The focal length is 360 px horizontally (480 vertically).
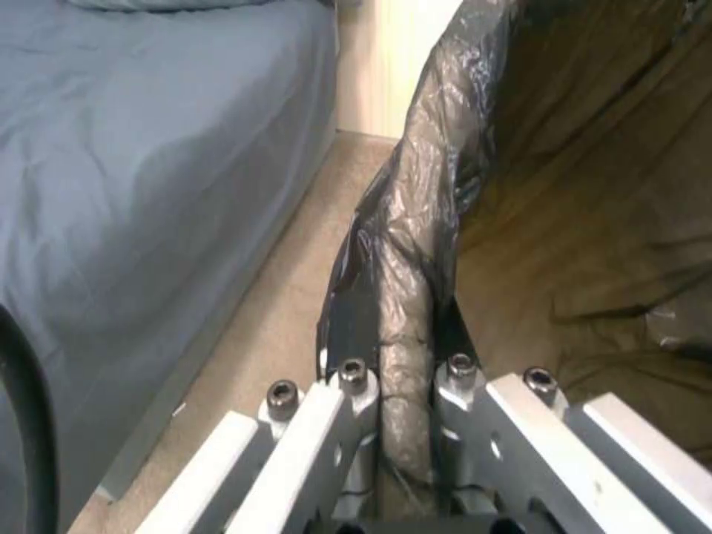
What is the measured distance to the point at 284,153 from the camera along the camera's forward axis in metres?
0.63

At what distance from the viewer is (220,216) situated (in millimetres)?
499

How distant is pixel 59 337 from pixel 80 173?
142mm

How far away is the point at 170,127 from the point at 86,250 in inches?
6.08

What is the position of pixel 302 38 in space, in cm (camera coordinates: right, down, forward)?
(-9.2, -31.3, 64.2)

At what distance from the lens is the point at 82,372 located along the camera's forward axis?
34.6 centimetres

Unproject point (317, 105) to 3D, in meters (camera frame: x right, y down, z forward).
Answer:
(-0.073, -0.252, 0.723)

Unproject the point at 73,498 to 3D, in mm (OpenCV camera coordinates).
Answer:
(-279, 167, 361)

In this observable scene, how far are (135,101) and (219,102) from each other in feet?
0.36

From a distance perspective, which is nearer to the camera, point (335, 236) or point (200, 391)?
point (200, 391)

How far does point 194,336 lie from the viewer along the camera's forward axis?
19.65 inches

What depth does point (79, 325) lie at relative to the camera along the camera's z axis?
33.8cm

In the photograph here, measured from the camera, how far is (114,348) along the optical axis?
1.235 ft

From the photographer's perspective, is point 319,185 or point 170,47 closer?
point 170,47

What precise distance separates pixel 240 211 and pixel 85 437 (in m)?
0.28

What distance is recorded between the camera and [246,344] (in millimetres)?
641

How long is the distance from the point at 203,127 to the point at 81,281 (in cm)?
19.8

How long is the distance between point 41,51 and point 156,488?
1.844 feet

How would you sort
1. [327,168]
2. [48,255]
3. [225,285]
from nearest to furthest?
[48,255]
[225,285]
[327,168]

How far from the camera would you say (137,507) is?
0.51 m

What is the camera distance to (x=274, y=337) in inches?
25.19

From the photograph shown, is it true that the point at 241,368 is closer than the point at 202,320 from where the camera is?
No

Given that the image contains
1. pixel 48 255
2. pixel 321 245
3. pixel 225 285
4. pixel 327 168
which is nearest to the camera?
pixel 48 255
